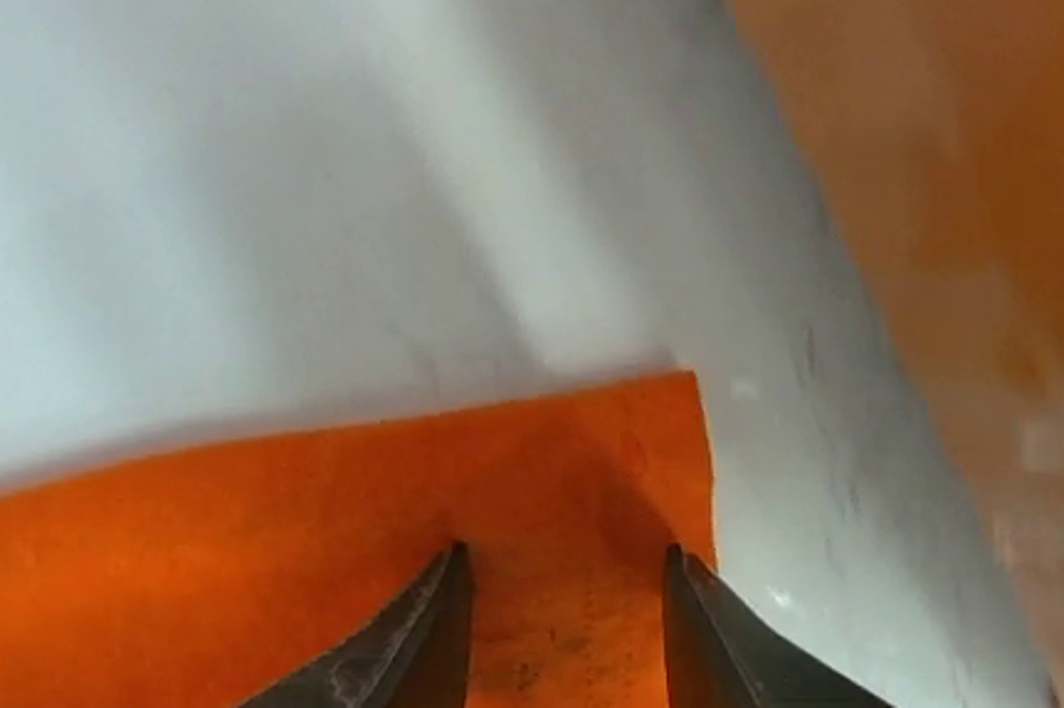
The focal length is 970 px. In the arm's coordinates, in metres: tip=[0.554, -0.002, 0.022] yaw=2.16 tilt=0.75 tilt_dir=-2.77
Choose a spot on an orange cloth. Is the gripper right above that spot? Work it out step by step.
Orange cloth: pixel (70, 622)
Spot straight below the gripper: (558, 573)
Error right in the image ≈ -0.071 m
Error up in the image ≈ -0.004 m
Image right, in the arm's axes = (cos(yaw), sin(yaw)) = (cos(2.16), sin(2.16)) = (-0.556, 0.831)
Image up, in the arm's axes = (-sin(yaw), cos(yaw)) = (-0.831, -0.556)
Move = error right × image right + error up × image up = -0.071 × (-0.556, 0.831) + (-0.004) × (-0.831, -0.556) = (0.043, -0.057) m
New position = tip + move = (0.554, -0.002) + (0.043, -0.057) = (0.597, -0.059) m
Length of the move = √(0.043² + (-0.057)²) = 0.071 m
Lined up (within 0.02 m)? 0.071 ≥ 0.02, so no
